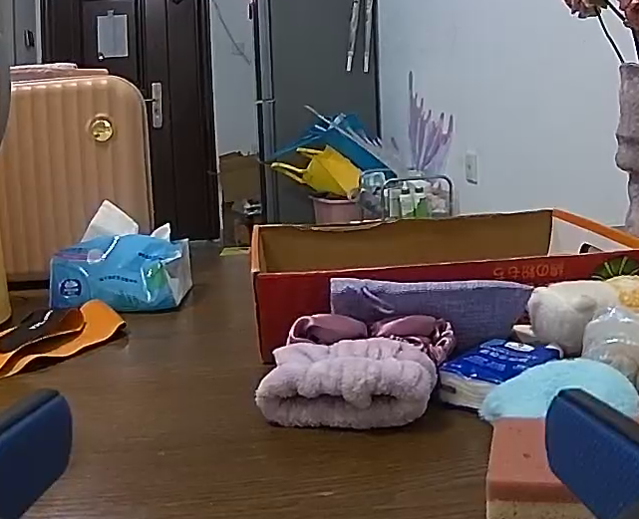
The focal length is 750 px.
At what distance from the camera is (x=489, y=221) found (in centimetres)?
76.8

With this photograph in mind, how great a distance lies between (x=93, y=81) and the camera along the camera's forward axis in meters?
0.775

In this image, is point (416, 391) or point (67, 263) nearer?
point (416, 391)

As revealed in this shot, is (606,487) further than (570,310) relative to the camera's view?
No

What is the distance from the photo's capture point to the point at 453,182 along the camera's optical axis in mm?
2463

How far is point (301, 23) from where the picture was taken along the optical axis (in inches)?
128.30

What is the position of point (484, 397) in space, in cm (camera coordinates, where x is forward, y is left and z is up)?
(43.4, -9.9, -8.3)

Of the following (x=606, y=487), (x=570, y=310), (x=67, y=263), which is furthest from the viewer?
(x=67, y=263)

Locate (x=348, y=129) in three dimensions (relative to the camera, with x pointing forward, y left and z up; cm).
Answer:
(302.9, -11.9, 53.5)

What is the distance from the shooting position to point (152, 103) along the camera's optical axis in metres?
4.852

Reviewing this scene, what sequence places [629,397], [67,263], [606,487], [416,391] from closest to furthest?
1. [606,487]
2. [629,397]
3. [416,391]
4. [67,263]

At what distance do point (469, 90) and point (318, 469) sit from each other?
2.010m

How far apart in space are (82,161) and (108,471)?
0.478 m

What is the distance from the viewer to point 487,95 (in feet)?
6.872

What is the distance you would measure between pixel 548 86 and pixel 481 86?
0.444m

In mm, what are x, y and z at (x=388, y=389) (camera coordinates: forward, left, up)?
(416, -39, -73)

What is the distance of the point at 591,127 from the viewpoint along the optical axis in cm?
151.3

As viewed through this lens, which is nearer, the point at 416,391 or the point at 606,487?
the point at 606,487

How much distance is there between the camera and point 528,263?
54.7 cm

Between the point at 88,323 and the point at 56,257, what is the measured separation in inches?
3.94

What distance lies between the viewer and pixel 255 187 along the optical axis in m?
4.423

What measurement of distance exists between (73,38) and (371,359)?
4.821 metres

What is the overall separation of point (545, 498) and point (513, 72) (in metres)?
1.739
